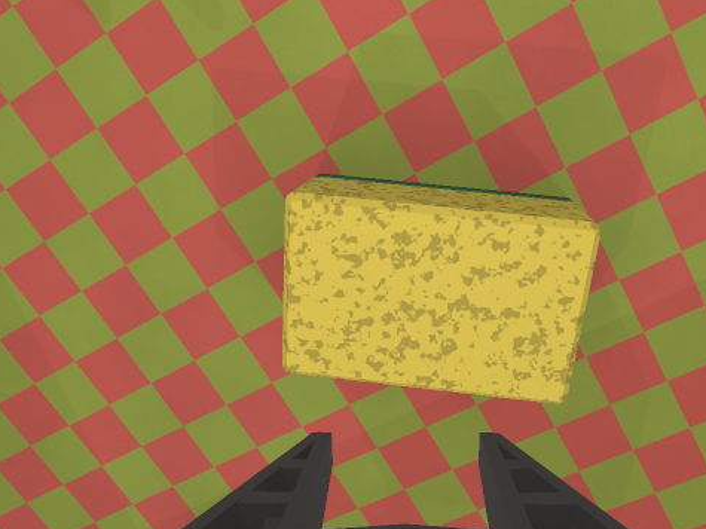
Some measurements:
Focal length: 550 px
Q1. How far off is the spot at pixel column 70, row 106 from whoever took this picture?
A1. About 193 mm.

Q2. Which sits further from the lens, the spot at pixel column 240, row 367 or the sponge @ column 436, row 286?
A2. The spot at pixel column 240, row 367.

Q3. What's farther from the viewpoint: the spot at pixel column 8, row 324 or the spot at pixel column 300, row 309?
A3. The spot at pixel column 8, row 324.

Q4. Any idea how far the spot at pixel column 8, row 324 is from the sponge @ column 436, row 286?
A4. About 172 mm.

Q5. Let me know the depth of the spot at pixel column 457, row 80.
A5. About 170 mm.

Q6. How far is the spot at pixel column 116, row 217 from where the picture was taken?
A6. About 203 mm.

